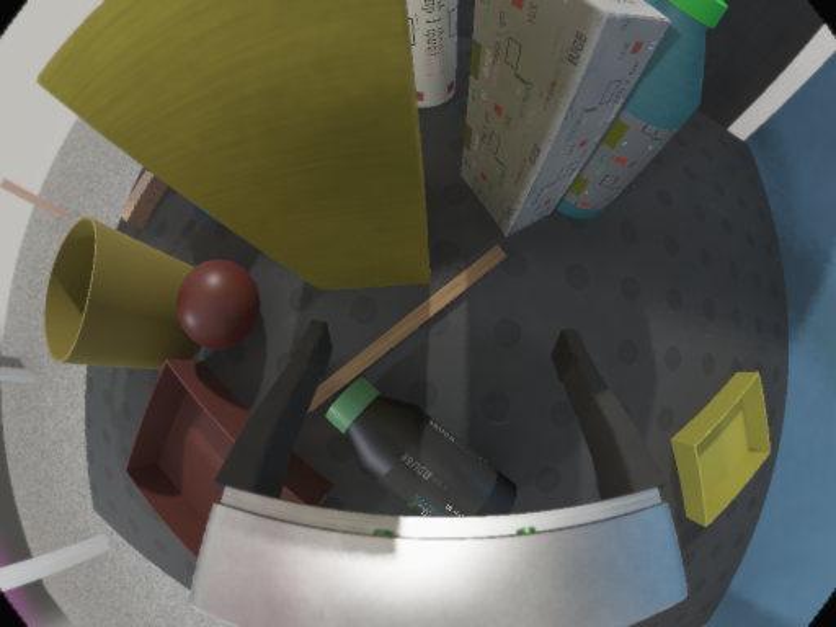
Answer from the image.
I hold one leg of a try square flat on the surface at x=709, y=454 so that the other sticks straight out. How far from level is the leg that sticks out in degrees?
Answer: Roughly 90°
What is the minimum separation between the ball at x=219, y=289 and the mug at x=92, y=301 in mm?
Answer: Roughly 6mm
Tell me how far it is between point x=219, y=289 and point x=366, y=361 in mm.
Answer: Roughly 95mm
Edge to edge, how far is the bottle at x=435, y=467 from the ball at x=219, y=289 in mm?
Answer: Roughly 72mm
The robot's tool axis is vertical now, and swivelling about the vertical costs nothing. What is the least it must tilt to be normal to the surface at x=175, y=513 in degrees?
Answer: Roughly 90°
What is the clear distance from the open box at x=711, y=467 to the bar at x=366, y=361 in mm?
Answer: Roughly 184mm
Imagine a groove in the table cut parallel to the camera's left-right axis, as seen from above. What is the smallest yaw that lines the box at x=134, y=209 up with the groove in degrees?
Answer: Roughly 60°
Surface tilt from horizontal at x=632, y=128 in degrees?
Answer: Roughly 90°
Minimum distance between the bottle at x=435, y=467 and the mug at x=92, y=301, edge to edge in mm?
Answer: Roughly 123mm
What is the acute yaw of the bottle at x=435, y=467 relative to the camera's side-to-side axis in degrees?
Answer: Roughly 41°
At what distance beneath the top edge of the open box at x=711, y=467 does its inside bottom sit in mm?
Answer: Roughly 25mm
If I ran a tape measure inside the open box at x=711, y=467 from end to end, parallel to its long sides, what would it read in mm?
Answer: Roughly 94mm
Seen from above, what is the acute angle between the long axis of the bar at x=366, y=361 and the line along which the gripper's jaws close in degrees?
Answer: Roughly 41°
